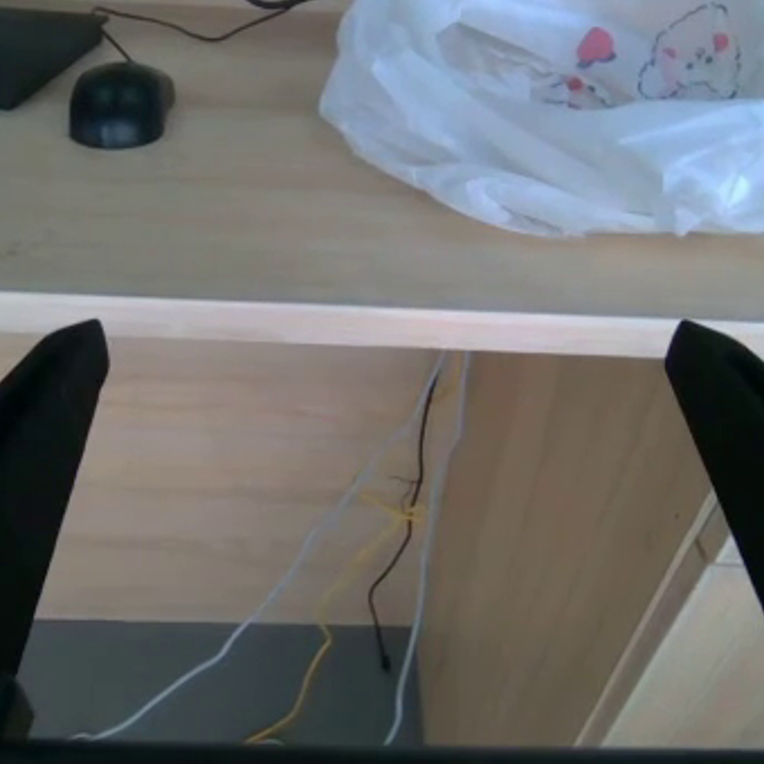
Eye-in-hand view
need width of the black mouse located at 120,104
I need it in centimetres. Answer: Just about 5.5 centimetres.
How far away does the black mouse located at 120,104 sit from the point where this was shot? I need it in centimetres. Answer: The depth is 39.1 centimetres.
